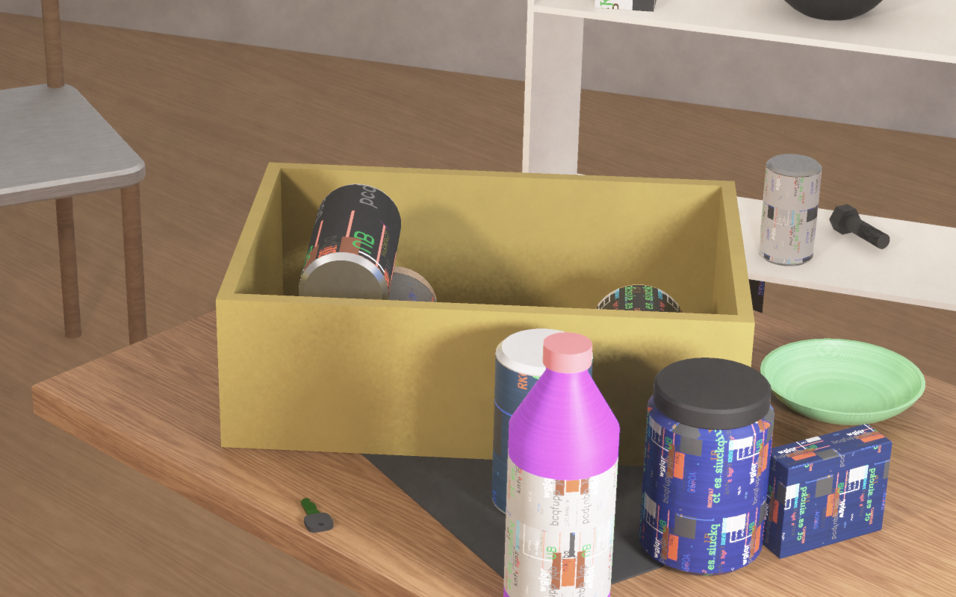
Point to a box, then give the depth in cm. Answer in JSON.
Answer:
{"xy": [826, 490], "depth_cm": 141.7}

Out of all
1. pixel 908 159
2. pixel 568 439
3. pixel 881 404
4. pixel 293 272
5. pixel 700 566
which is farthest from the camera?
pixel 908 159

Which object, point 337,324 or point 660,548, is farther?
point 337,324

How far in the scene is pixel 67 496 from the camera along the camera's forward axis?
317.4 centimetres

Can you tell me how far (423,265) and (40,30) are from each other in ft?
11.807

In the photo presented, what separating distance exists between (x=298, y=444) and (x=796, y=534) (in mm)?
369

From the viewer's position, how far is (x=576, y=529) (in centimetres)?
130.3

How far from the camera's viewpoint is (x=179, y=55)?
16.368 feet

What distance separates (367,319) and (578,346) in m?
0.251

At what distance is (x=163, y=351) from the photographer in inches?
66.15

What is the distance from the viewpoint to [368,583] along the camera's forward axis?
4.628ft

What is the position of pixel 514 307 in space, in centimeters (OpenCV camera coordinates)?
(2.6, 0.6, 148.7)

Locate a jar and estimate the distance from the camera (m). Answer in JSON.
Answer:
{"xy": [706, 466], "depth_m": 1.356}

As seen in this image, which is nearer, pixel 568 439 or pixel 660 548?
pixel 568 439

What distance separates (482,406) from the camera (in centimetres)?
151.4

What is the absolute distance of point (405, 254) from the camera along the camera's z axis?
1.739 meters

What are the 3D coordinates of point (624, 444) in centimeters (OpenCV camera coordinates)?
(10.6, 10.6, 152.1)

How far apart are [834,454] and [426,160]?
10.047 ft

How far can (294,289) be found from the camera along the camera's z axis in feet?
5.771
